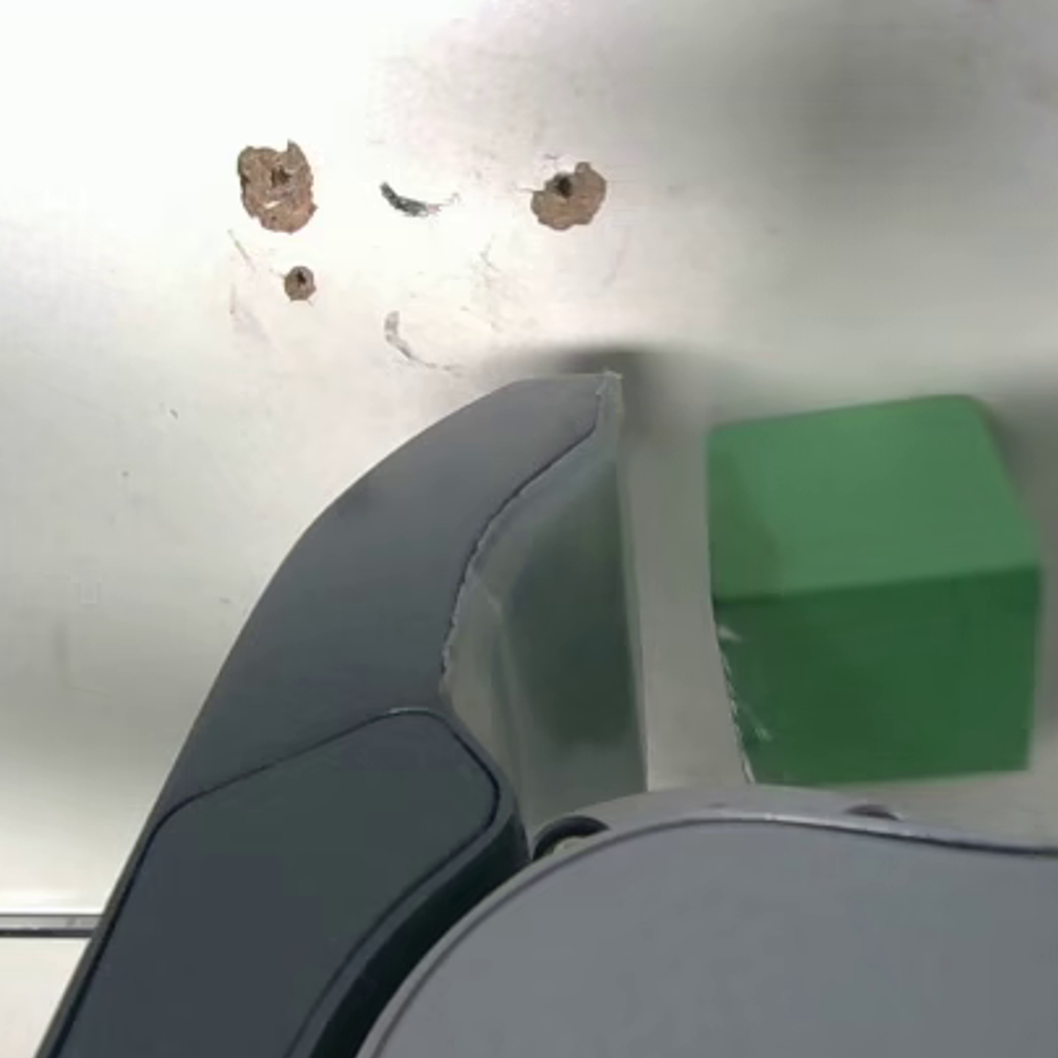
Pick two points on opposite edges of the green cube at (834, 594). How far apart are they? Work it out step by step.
Actual size ~ 3.8 cm
Endpoints: (714, 604), (1040, 578)
Size in the image = sqrt((1040 - 714)**2 + (604 - 578)**2) = 327 px
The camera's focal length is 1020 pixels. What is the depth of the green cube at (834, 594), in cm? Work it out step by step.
Distance = focal length * actual size / size in the image = 1020 * 3.8 / 327 = 11.9 cm
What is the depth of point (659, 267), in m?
0.14
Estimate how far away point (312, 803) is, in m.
0.07
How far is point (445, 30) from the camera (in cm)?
12.5
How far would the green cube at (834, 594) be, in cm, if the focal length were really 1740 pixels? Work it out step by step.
Distance = focal length * actual size / size in the image = 1740 * 3.8 / 327 = 20.2 cm
